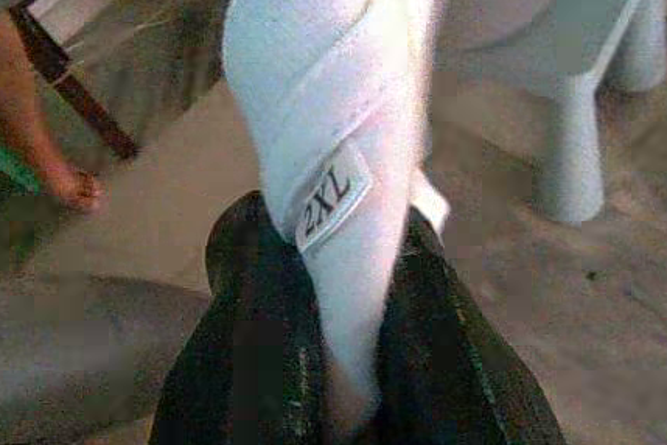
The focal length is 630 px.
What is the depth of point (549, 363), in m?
0.793
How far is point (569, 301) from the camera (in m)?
0.825
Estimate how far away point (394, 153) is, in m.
0.067
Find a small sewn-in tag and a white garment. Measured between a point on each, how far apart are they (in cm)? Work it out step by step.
Small sewn-in tag: at (342, 181), depth ≈ 6.7 cm
White garment: at (333, 13), depth ≈ 6.8 cm
Gap in the image plane ≈ 1.8 cm
Depth gap = 6.8 - 6.7 = 0.1 cm
Distance = sqrt(gap in the image plane^2 + depth gap^2) = sqrt(1.8^2 + 0.1^2) = 1.8 cm
